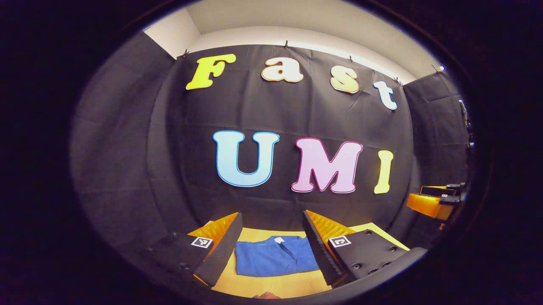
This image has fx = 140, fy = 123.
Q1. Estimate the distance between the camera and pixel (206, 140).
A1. 25.3 in.

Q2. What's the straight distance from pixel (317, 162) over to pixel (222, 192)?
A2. 20.1 in.

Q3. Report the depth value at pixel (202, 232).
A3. 3.1 in.

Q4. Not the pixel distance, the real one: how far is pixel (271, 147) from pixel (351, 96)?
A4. 21.6 in.

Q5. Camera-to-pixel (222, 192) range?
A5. 25.8 in.

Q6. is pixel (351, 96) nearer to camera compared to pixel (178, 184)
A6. Yes.

